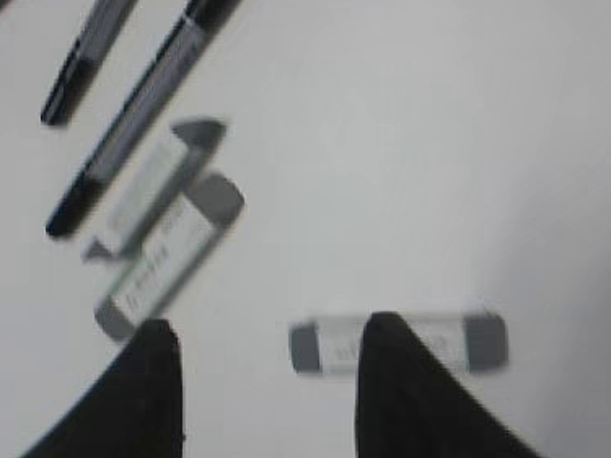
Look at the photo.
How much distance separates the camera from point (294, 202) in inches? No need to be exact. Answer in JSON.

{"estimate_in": 10}

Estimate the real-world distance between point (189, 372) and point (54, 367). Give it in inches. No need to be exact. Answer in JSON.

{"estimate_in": 2}

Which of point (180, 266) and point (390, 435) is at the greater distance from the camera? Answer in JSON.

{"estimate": "point (180, 266)"}

